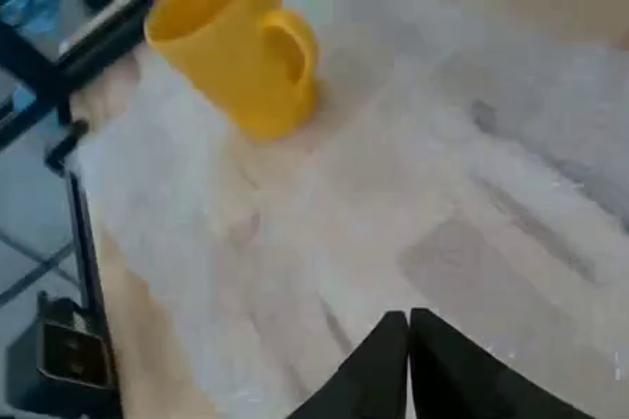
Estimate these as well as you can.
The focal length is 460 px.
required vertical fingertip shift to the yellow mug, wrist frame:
7.9 cm up
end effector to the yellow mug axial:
20.1 cm
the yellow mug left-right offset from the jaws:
9.1 cm to the left
